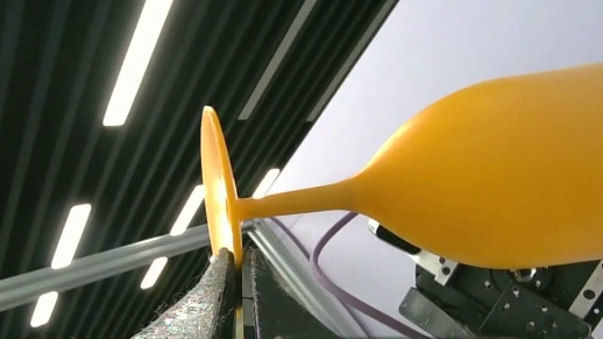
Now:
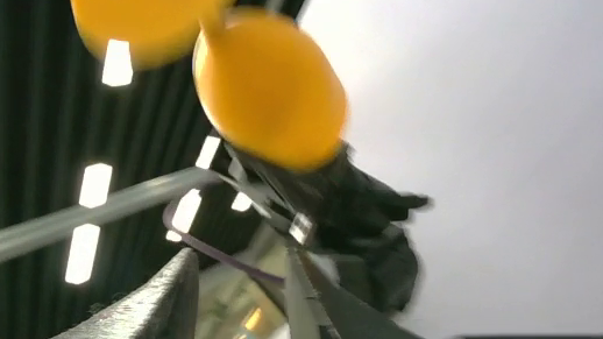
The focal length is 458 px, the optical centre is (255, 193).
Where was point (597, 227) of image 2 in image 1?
out of view
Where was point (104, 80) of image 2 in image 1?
[102, 120]
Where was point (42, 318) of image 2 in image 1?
out of view
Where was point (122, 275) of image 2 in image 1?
[88, 325]
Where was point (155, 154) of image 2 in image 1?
[140, 201]
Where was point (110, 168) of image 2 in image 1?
[92, 212]
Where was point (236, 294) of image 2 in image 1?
out of view
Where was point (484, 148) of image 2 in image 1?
hidden
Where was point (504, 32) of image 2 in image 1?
hidden
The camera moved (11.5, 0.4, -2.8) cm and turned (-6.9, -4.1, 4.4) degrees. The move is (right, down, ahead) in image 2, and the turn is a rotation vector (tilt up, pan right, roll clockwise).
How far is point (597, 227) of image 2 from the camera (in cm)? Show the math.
In image 1: out of view, so can't triangulate
Depth by eye ≈ 56.4 cm
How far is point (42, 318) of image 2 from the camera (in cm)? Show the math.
In image 1: out of view, so can't triangulate
Depth by eye ≈ 342.3 cm
